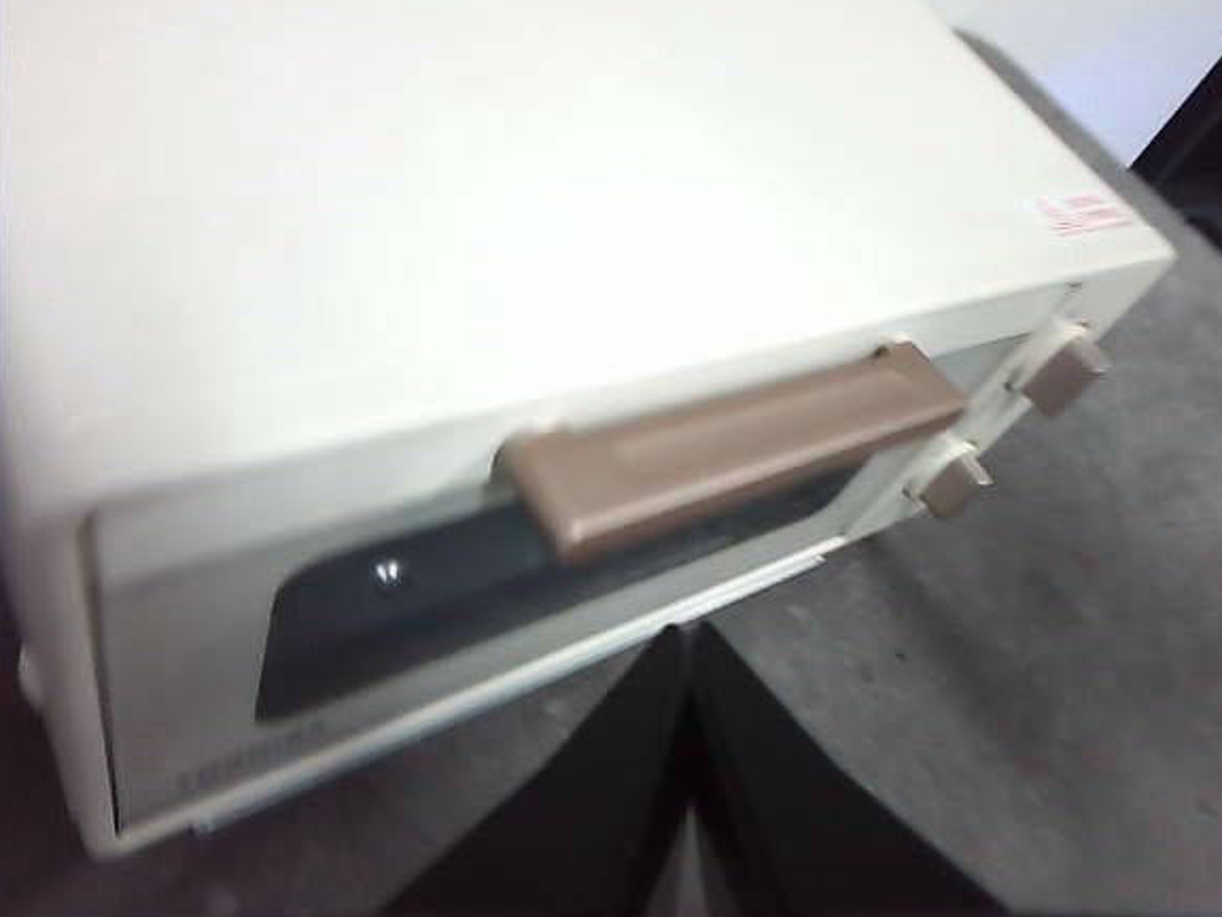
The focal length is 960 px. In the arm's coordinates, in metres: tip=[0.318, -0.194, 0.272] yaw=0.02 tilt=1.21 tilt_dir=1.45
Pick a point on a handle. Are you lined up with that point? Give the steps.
Handle: at (601, 489)
Going straight down, the gripper lands at: (608, 793)
Offset right in the picture: about -0.004 m
Offset up in the picture: about 0.068 m
Picture right, in the arm's axes = (cos(yaw), sin(yaw)) = (cos(0.02), sin(0.02)) = (1.000, 0.020)
Picture up, in the arm's axes = (-sin(yaw), cos(yaw)) = (-0.020, 1.000)
Move = offset right * picture right + offset up * picture up = -0.004 * (1.000, 0.020) + 0.068 * (-0.020, 1.000) = (-0.005, 0.068) m
Goal = tip + move = (0.318, -0.194) + (-0.005, 0.068) = (0.313, -0.126) m
Distance to move = sqrt((-0.005)^2 + 0.068^2) = 0.068 m
Lined up (within 0.02 m)? 0.068 >= 0.02, so no
